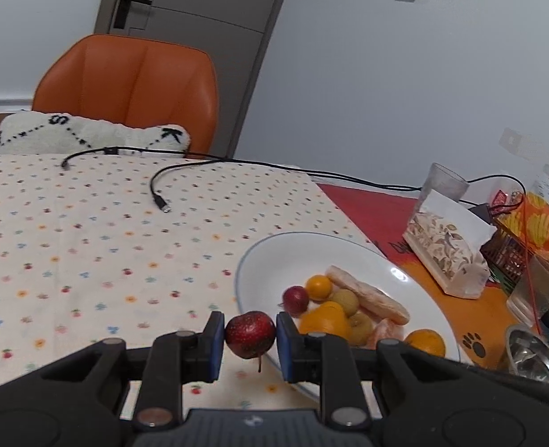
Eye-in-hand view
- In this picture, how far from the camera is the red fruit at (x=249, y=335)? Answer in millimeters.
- 135 mm, roughly.
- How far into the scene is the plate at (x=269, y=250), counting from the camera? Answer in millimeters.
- It's 289 mm away.
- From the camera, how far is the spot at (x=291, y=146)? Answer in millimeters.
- 1440 mm or so.
